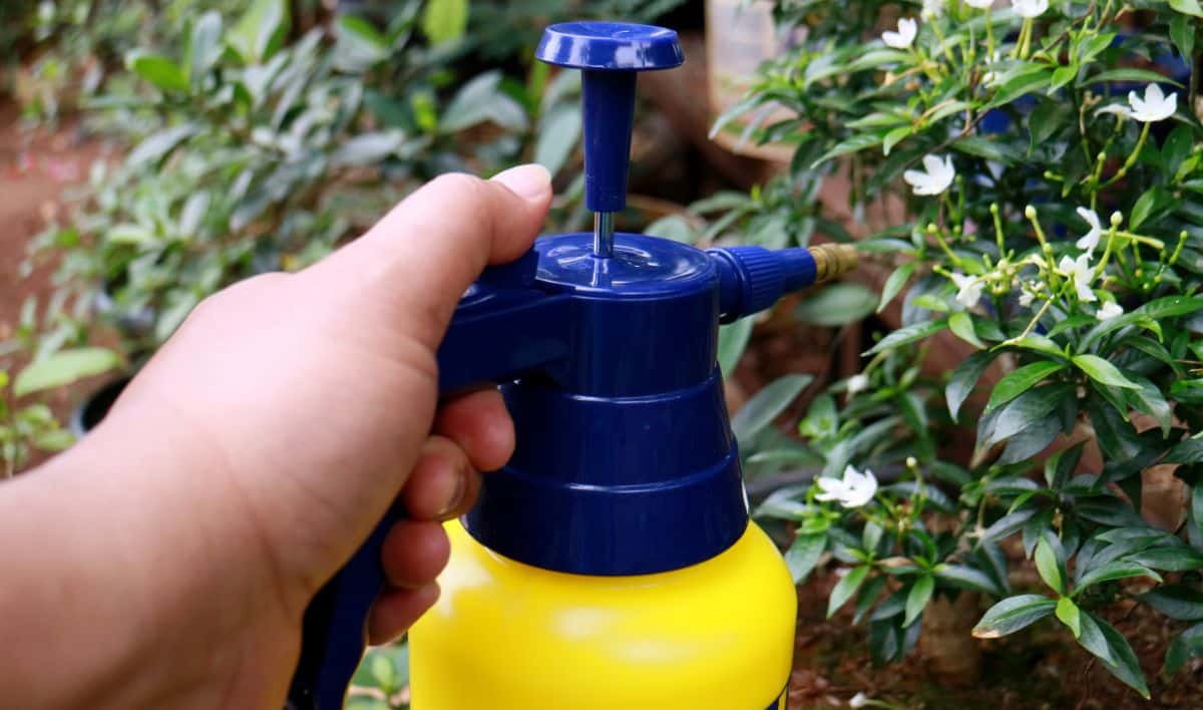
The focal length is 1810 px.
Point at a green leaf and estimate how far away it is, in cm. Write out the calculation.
Position in the image: (64, 369)
Endpoints: (13, 384), (115, 354)
Size in pixels = sqrt((115 - 13)^2 + (384 - 354)^2) = 106 px
Real size ≈ 6.0 cm
Distance from the camera = focal length * real size / size in pixels = 1810 * 6.0 / 106 = 102.5 cm
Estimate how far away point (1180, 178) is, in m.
0.561
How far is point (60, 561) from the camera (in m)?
0.376
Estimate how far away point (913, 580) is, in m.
0.600
